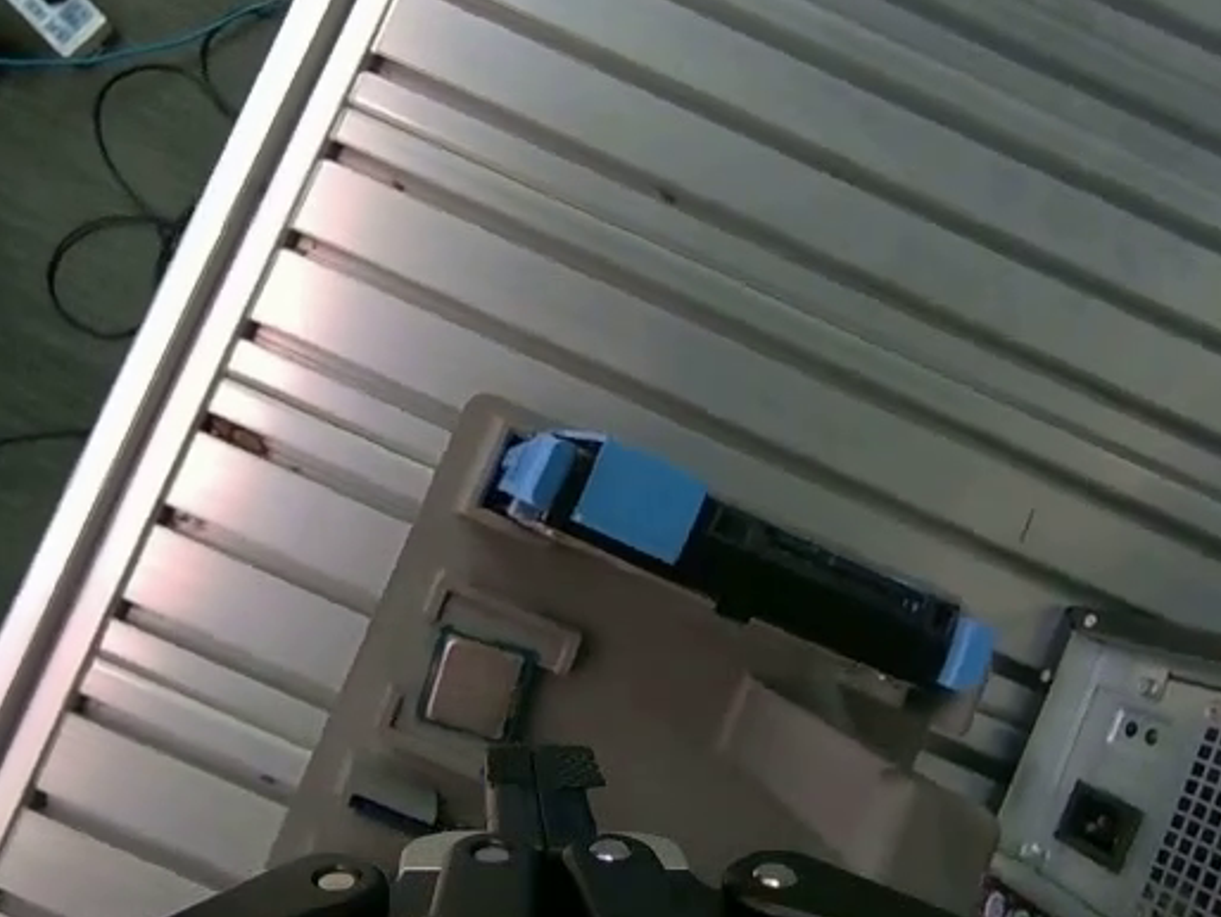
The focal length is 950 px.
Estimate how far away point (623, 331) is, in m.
0.38
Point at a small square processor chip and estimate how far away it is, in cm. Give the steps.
Position in the image: (473, 680)
Edge pixels: (462, 730), (489, 644)
Size in the image = sqrt((489 - 462)^2 + (730 - 644)^2) = 90 px
Real size ≈ 3.3 cm
Distance = focal length * real size / size in the image = 950 * 3.3 / 90 = 34.8 cm
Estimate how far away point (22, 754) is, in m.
0.36
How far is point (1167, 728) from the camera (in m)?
0.33
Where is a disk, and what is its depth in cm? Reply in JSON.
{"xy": [739, 557], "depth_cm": 21.9}
